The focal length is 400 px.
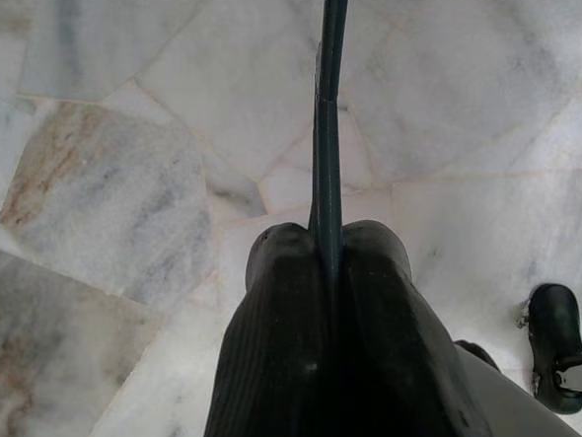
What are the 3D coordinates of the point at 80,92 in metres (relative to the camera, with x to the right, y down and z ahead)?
(-0.406, -0.244, 0.766)

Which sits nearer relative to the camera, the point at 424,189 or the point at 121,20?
the point at 424,189

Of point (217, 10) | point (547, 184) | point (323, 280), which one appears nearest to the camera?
point (323, 280)

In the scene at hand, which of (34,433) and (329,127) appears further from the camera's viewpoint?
(34,433)

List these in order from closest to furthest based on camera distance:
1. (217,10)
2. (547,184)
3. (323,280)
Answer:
(323,280)
(547,184)
(217,10)

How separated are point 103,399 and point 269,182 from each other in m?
0.476

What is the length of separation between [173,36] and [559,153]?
71.8cm

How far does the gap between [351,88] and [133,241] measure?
472 millimetres

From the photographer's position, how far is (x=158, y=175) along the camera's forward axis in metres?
0.721

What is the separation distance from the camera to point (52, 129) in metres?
0.767

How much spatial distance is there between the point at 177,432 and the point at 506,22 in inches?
35.63

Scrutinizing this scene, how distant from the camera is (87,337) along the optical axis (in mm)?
707

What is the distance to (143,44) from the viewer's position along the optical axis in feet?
2.486

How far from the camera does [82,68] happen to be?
2.531ft

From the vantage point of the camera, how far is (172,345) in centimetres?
69.2

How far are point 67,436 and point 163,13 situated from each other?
2.589ft

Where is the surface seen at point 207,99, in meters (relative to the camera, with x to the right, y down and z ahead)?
(-0.152, -0.218, 0.726)

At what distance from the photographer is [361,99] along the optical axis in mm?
693

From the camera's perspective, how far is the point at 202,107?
2.380 ft

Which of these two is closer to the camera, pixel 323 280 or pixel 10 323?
pixel 323 280

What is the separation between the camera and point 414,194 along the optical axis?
665 millimetres

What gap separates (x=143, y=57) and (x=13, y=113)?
283 mm

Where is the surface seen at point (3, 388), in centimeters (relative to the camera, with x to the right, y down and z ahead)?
(-51.1, 30.2, 71.7)
